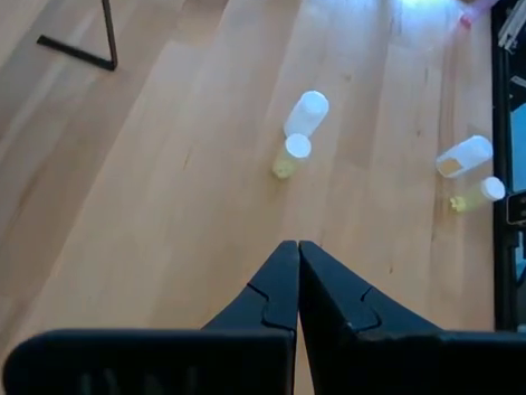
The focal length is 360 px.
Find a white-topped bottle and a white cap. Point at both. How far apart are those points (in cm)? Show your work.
White-topped bottle: at (308, 113), depth ≈ 38.0 cm
White cap: at (491, 186), depth ≈ 41.4 cm
Gap in the image plane ≈ 22.9 cm
Depth gap = 41.4 − 38.0 = 3.4 cm
Distance = √(gap in the image plane² + depth gap²) = √(22.9² + 3.4²) = 23.2 cm
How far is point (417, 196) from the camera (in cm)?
45.8
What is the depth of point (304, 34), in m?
0.50
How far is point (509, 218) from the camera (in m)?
0.47
